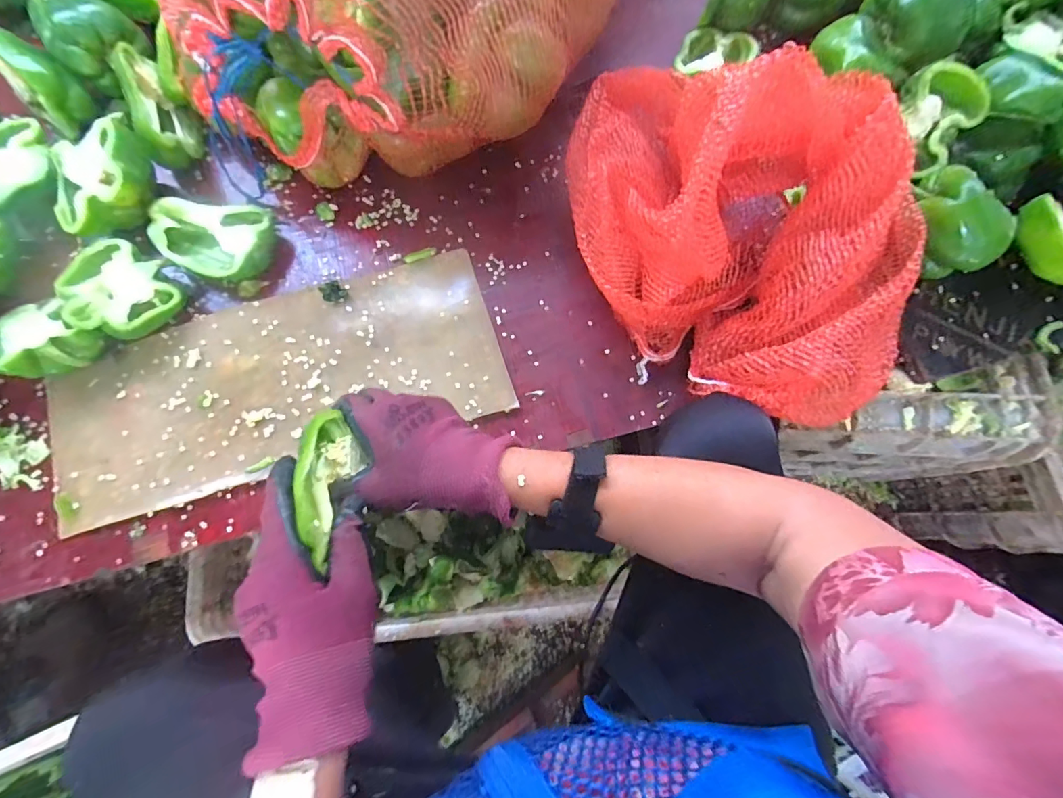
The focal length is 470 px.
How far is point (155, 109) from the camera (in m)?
0.476
